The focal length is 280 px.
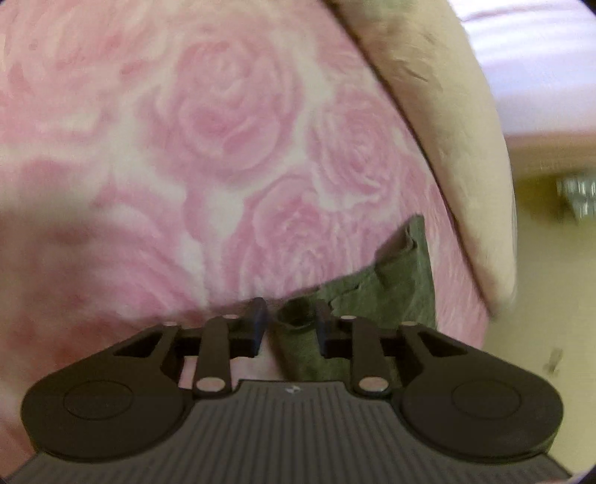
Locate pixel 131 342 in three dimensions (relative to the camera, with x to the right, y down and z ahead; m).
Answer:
(-0.053, 0.035, 0.075)

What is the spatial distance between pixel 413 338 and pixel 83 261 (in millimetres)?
131

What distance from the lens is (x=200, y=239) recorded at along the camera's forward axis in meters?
0.133

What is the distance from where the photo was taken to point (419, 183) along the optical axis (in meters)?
0.337

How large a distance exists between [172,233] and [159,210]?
13 mm

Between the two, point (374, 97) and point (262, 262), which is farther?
point (374, 97)

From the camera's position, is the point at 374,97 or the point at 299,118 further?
the point at 374,97

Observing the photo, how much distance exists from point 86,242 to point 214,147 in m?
0.081

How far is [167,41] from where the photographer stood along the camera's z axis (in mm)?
114

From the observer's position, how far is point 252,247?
0.156 metres

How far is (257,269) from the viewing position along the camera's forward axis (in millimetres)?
158

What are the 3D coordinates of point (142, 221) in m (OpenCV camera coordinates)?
(-0.067, -0.007, 0.113)

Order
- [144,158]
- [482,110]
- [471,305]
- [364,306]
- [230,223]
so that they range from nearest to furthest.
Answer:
[144,158], [230,223], [364,306], [482,110], [471,305]

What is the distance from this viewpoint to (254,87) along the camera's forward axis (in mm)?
157

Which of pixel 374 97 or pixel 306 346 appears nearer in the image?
pixel 306 346

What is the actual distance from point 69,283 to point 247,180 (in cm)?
10.9

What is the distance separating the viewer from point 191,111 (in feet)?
0.421

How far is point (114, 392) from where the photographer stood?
4.9 cm

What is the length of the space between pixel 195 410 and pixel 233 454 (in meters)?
0.015

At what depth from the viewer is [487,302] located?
0.762 m

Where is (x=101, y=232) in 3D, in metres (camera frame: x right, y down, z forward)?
(-0.081, -0.002, 0.099)

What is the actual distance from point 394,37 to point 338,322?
0.282 m

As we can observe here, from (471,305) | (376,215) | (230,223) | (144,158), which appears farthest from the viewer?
(471,305)
